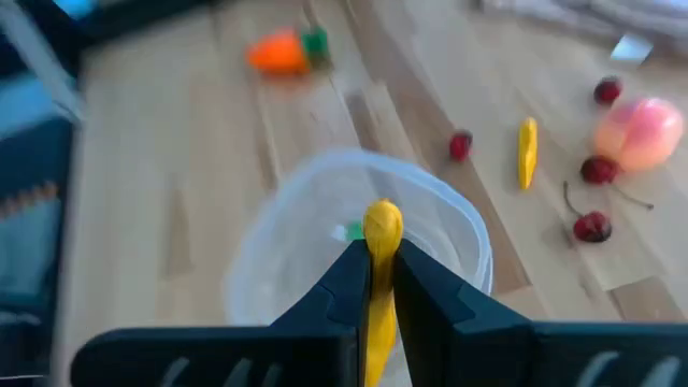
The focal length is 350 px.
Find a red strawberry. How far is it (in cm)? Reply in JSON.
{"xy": [462, 139], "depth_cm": 29.4}
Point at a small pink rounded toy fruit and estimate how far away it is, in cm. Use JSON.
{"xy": [639, 133], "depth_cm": 24.8}
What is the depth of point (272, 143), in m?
0.35
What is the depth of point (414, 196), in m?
0.29
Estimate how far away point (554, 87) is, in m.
0.31
